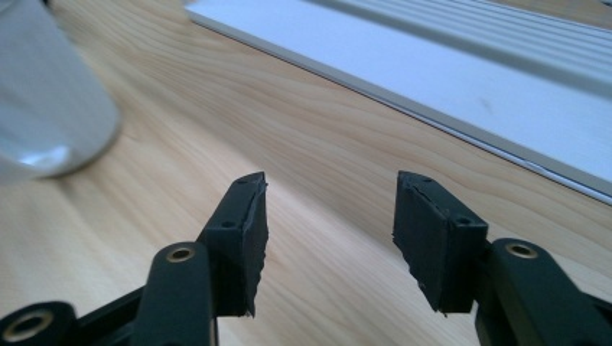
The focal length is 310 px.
please estimate depth for point 36,136
Answer:
About 19.0 centimeters.
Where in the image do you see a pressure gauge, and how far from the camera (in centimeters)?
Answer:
I can't find the pressure gauge in this picture.
Give the pixel coordinates of the mug.
Answer:
51,108
